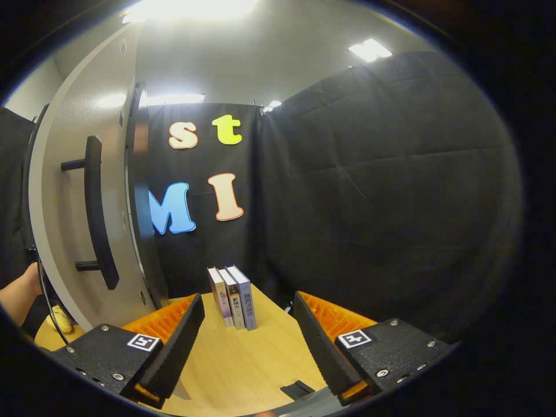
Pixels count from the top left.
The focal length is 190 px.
> Tell me how far into the scene the point at (247, 179) sits, measured from the camera. Answer in cm.
Somewhere near 102.2 cm.
> What's the range from the camera to the point at (207, 196)? Answer in cm.
Around 90.3 cm.
> What's the length of the vector from the point at (207, 196) to the point at (291, 267)? Answer in cm.
I get 60.1 cm.
